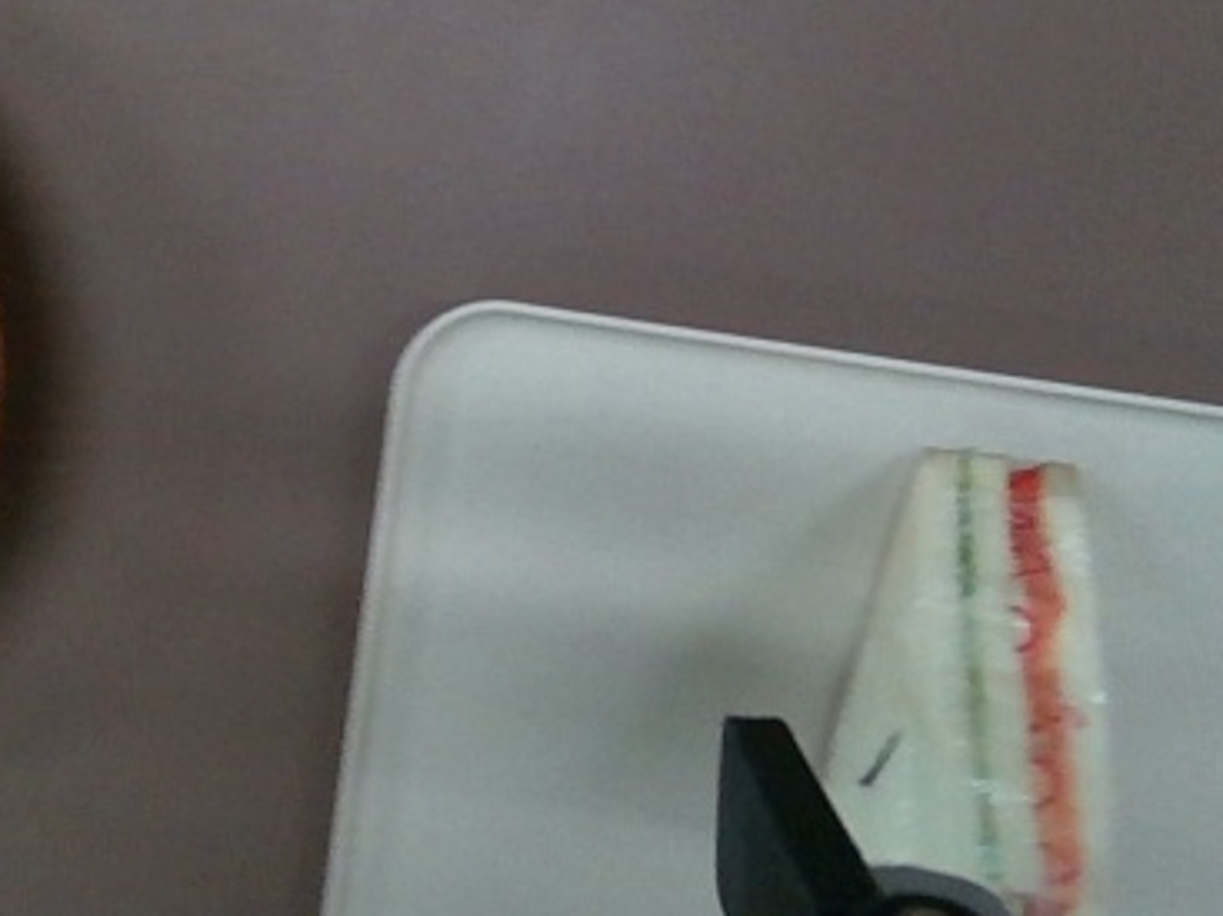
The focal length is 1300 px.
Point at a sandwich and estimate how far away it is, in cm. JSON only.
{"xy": [988, 651], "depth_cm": 35.5}
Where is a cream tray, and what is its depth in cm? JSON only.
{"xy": [604, 634], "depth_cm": 42.7}
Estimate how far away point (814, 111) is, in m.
0.40
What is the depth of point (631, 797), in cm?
43.2
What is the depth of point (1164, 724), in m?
0.41
